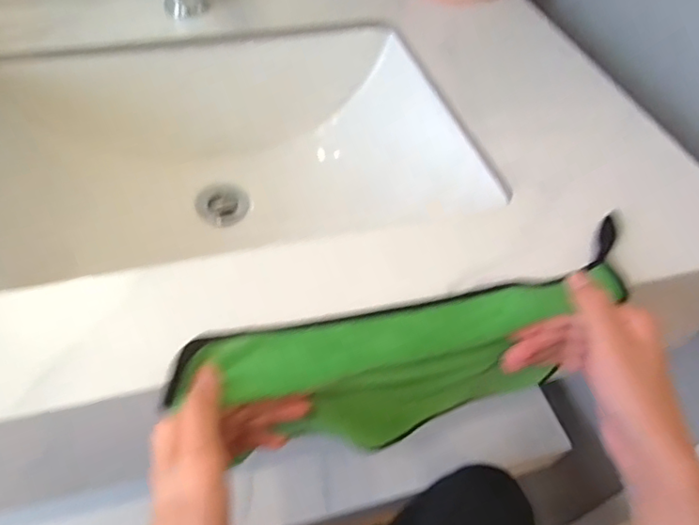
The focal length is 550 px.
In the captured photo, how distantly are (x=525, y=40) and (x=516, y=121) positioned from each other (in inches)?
6.13

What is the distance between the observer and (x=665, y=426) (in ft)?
1.124

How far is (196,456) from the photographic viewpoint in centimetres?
29.1

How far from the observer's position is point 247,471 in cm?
72.0

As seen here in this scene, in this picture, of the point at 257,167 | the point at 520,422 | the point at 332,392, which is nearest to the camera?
the point at 332,392

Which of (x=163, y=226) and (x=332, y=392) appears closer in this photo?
(x=332, y=392)

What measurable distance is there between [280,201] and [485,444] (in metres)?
0.508

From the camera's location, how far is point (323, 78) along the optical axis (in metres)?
0.615

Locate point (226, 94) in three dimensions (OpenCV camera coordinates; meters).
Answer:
(-0.137, -0.187, 0.608)

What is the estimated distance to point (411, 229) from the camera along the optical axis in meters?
0.450

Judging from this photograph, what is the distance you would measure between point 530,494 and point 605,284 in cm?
68.1

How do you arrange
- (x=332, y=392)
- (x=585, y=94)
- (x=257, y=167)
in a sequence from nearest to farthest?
(x=332, y=392) < (x=585, y=94) < (x=257, y=167)

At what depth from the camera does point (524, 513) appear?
651 mm

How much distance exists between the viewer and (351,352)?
1.128ft

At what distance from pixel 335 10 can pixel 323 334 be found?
0.503 m

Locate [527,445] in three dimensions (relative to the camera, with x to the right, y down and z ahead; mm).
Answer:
(257, 266, 824)

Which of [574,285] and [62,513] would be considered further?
[62,513]

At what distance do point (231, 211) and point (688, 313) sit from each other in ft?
1.528

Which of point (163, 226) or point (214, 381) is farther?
point (163, 226)

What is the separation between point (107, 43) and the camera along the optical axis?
58.4 cm

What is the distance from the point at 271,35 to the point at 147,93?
0.491ft

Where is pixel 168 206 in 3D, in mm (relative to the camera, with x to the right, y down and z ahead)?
(-203, -63, 604)

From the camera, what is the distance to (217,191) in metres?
0.631
